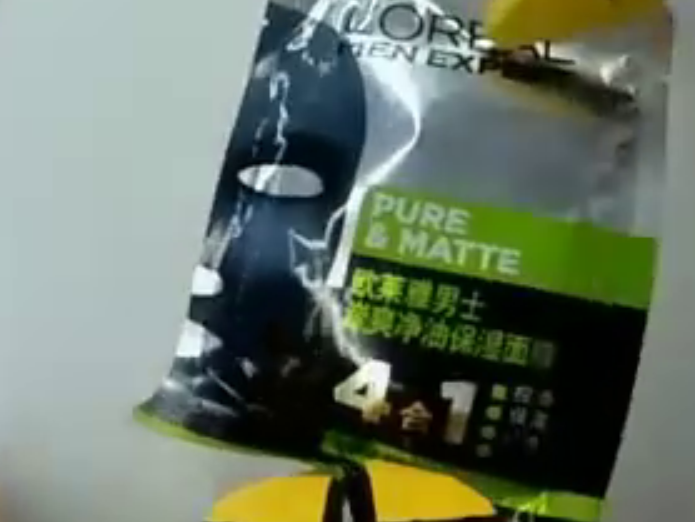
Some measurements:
Determine the distance from pixel (63, 273) to the flat foil sachet at (413, 251). In m, please. A rough figure will do. approximately 0.13 metres
How far is pixel (431, 370) from where the picture was taken (m)? A rough figure will do. approximately 0.13 metres
How far away from the viewer does the flat foil sachet at (413, 251) sit (m)? A rough figure will do. approximately 0.14 metres
Is the white round worktop at (58, 13) less than 0.49 metres away from where the picture was taken? yes
Give me the range from the camera to pixel (421, 270). In m, please. A rough figure will do. approximately 0.14 metres
At what distance from the camera does pixel (171, 38) appear (m)? A rough figure will do. approximately 0.19 metres
